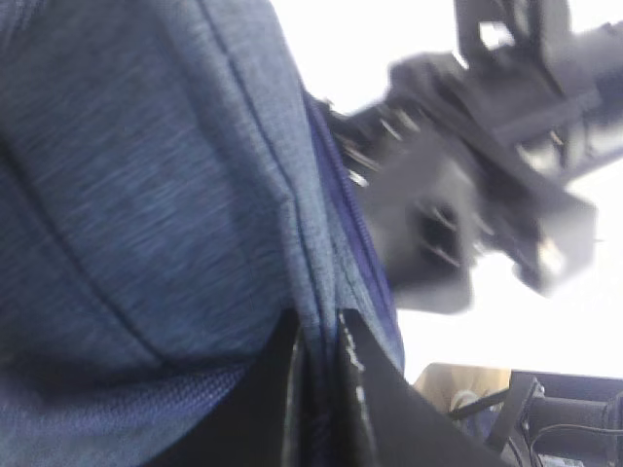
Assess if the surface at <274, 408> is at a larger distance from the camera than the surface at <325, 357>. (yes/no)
No

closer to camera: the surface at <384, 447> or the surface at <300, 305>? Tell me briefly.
I'd say the surface at <384, 447>.

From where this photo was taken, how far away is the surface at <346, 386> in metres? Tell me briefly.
About 0.082 m from the camera.

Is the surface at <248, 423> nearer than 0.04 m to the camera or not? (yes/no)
No

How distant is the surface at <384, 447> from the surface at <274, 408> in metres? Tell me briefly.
I get 0.019 m.

